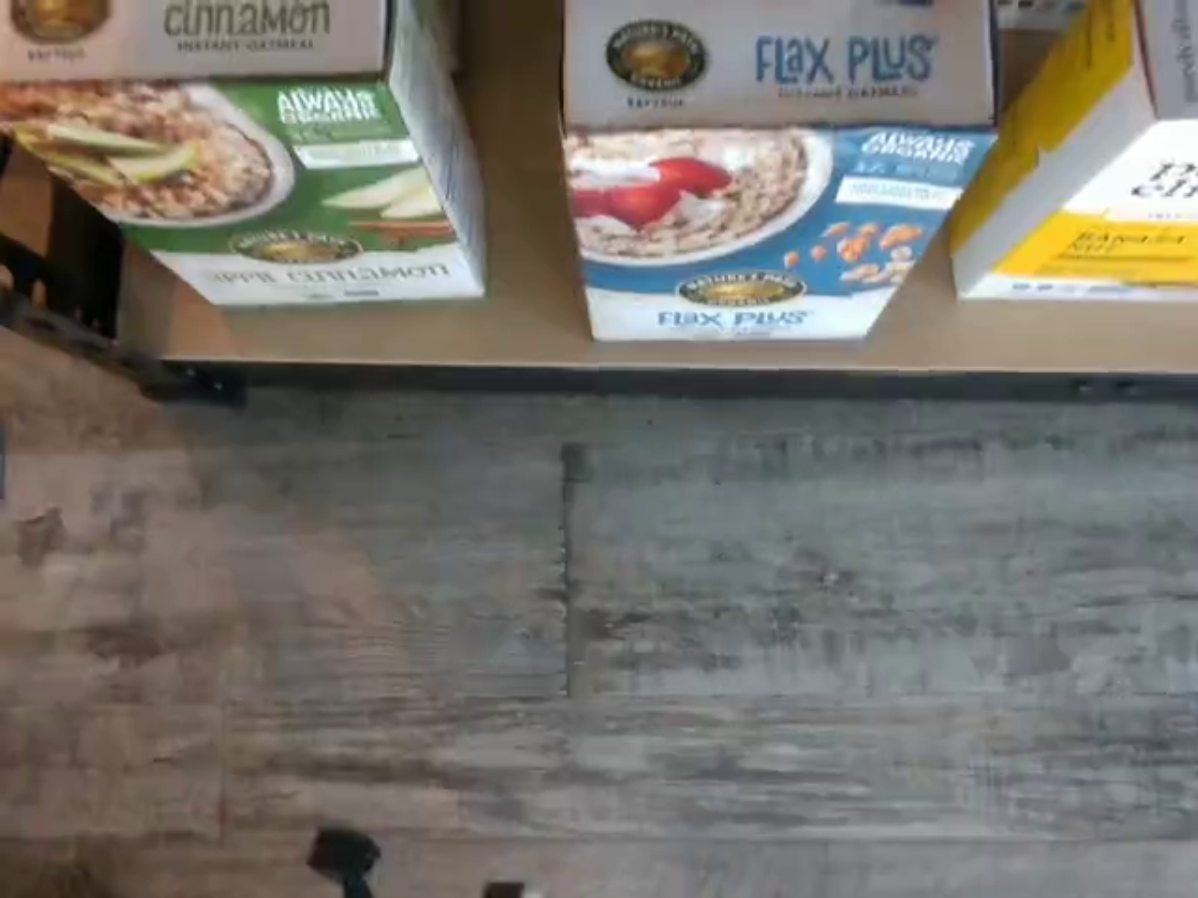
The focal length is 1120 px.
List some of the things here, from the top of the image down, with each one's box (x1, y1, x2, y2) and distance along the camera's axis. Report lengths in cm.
1. yellow oatmeal box: [949, 0, 1198, 299], 37.2 cm
2. blue oatmeal box: [563, 0, 996, 129], 32.7 cm
3. green oatmeal box: [0, 15, 485, 307], 39.0 cm
4. blue oatmeal box: [565, 125, 994, 340], 38.8 cm

